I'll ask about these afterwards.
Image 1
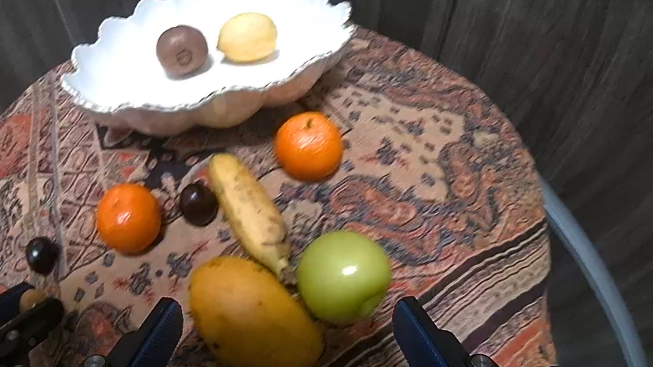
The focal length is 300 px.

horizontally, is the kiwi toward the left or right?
Left
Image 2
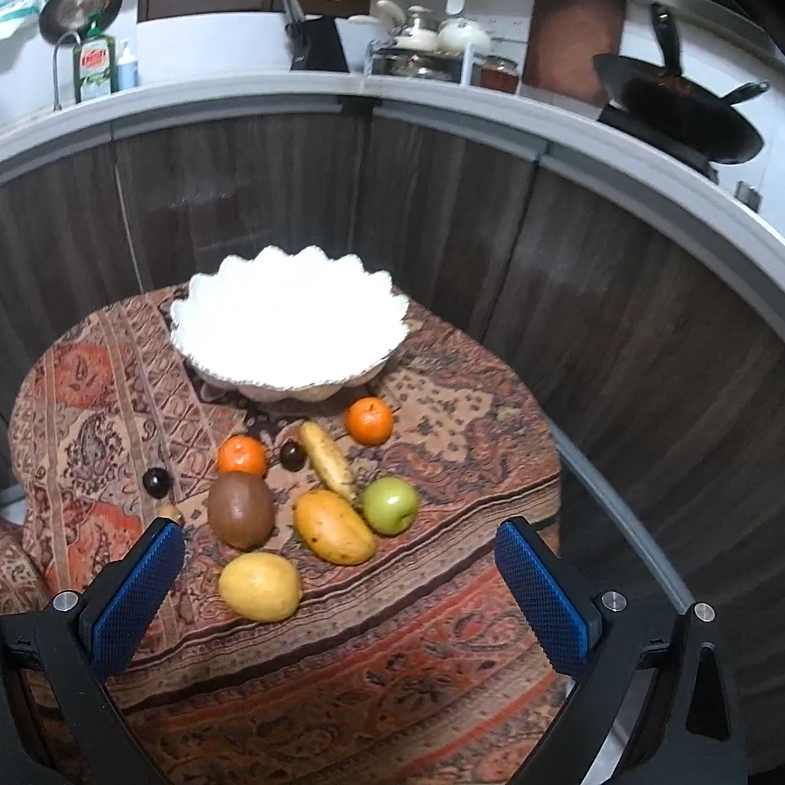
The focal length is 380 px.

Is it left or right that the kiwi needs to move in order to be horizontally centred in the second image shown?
Right
